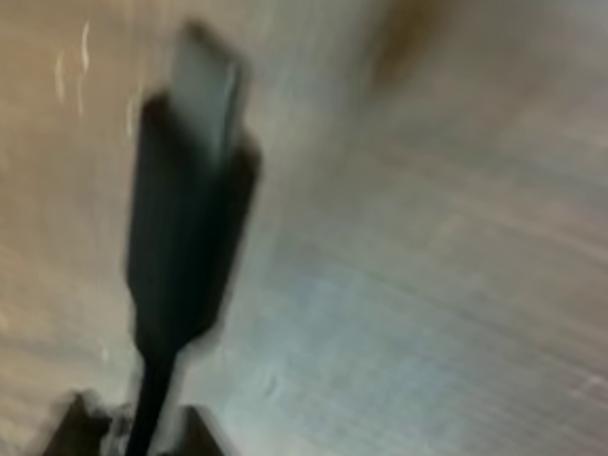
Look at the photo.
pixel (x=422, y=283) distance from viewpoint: 160 mm.
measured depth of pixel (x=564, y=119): 143 mm.
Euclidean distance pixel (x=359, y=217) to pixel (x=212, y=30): 52 mm.
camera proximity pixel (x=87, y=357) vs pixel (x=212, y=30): Pixel (x=212, y=30).
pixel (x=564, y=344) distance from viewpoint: 158 mm.
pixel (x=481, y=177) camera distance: 149 mm.
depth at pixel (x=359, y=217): 157 mm.
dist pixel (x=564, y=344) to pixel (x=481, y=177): 39 mm.
